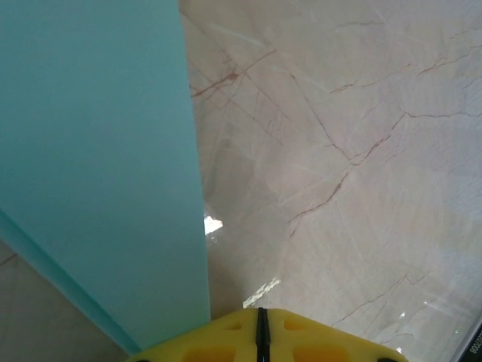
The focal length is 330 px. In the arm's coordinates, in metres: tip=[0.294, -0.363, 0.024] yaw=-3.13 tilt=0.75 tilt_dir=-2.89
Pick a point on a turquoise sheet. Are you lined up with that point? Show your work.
Turquoise sheet: pixel (101, 206)
Spot straight below the gripper: (251, 317)
Gap right in the image ≈ -0.037 m
Gap up in the image ≈ 0.043 m
Image right, in the arm's axes = (cos(yaw), sin(yaw)) = (cos(-3.13), sin(-3.13)) = (-1.000, -0.012)
Image up, in the arm's axes = (-sin(yaw), cos(yaw)) = (0.012, -1.000)
Move = gap right * image right + gap up * image up = -0.037 * (-1.000, -0.012) + 0.043 * (0.012, -1.000) = (0.038, -0.043) m
Target = tip + move = (0.294, -0.363) + (0.038, -0.043) = (0.332, -0.406) m
Length of the move = sqrt(0.038^2 + (-0.043)^2) = 0.057 m
Lined up (within 0.02 m)? 0.057 >= 0.02, so no
